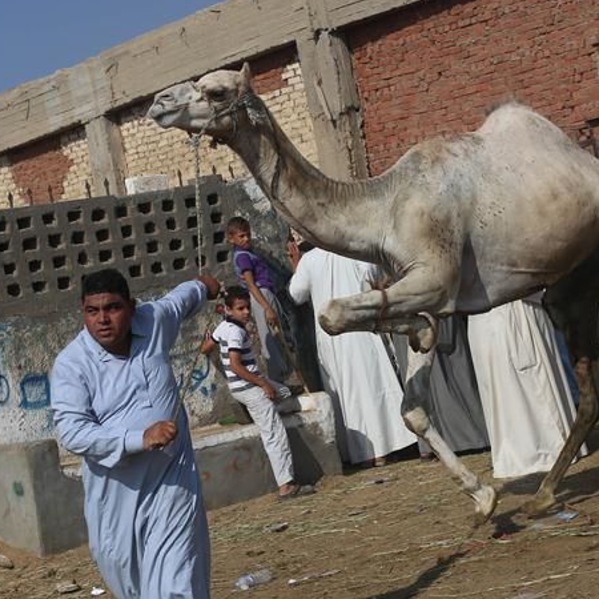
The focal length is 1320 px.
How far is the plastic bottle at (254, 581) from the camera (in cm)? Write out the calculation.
Edge pixels: (235, 587), (272, 572)
Physical span ≈ 23.1 cm
Span in the image = sqrt((272 - 235)^2 + (587 - 572)^2) = 40 px
Depth = focal length * physical span / span in the image = 1320 * 23.1 / 40 = 762.3 cm
